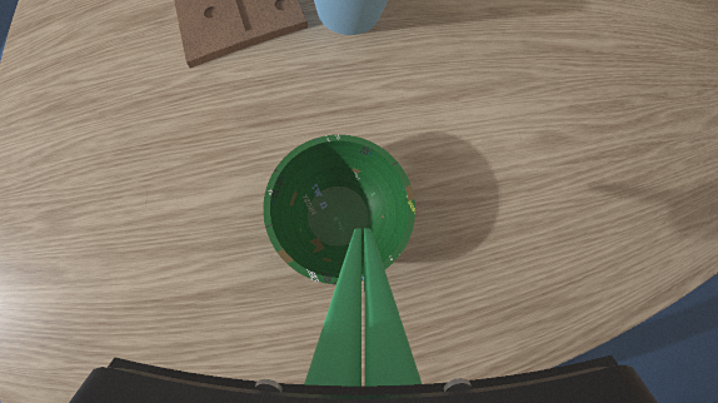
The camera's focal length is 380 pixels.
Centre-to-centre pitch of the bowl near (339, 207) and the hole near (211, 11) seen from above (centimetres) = 20.1
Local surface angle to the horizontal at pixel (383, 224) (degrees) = 52
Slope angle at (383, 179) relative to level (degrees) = 61
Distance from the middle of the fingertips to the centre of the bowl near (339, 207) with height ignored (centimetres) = 2.3
